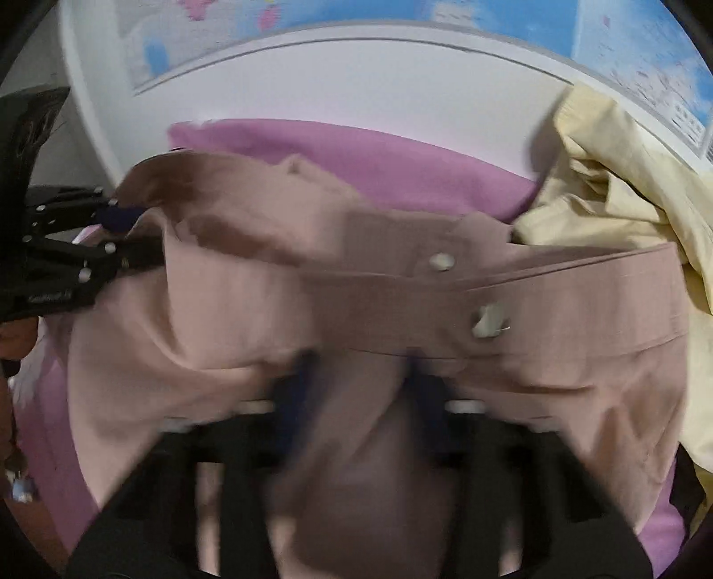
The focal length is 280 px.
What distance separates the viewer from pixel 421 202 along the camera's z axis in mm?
233

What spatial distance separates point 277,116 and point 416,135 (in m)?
0.17

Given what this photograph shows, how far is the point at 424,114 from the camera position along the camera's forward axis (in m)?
0.19

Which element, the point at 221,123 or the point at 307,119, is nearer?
the point at 307,119

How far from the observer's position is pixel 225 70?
0.761 feet

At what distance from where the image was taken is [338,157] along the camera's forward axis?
0.25 m

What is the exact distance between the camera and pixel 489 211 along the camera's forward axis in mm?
207

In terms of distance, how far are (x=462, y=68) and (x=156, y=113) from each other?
589mm

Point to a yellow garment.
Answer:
[624,187]

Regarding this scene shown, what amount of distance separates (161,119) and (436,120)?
548 mm

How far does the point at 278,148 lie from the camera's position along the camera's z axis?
0.28 m

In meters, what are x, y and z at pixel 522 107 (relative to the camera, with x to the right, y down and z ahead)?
(0.119, -0.131, 0.140)

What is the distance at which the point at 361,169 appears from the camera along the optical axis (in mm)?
245

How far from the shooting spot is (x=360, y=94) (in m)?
0.20

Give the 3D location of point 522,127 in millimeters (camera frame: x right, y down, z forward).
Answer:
(123, -120, 152)

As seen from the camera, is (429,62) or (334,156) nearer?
(429,62)

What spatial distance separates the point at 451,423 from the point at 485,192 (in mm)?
194

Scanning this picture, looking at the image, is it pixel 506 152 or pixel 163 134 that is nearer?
pixel 506 152
